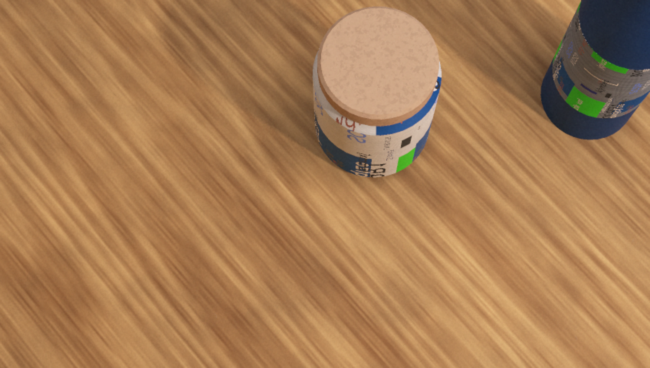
If I'm looking through this camera, how far away is the jar at x=375, y=90? Reply in plain English.
Answer:
The jar at x=375, y=90 is at a depth of 59.2 cm.
Point x=639, y=67 and point x=78, y=264: which is further from the camera? Reply in plain English.
Answer:
Of point x=639, y=67 and point x=78, y=264, the one sitting further away is point x=78, y=264.
What depth does the camera see point x=331, y=119 at? Reply in plain English.
Answer:
Looking through the camera, point x=331, y=119 is about 61.1 cm away.
